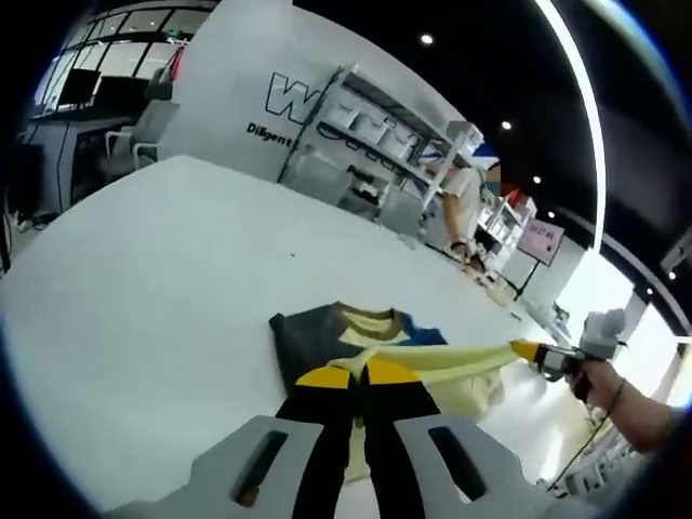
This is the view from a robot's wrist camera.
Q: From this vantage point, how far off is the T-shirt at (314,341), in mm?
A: 272 mm.
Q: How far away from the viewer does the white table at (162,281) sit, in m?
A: 0.214 m.
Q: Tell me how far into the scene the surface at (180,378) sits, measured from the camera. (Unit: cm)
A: 14.0 cm.
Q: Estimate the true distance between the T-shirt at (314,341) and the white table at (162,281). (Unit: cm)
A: 21.1 cm.
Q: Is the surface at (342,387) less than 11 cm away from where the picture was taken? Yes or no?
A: Yes.
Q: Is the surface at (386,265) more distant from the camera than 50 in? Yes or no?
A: No.
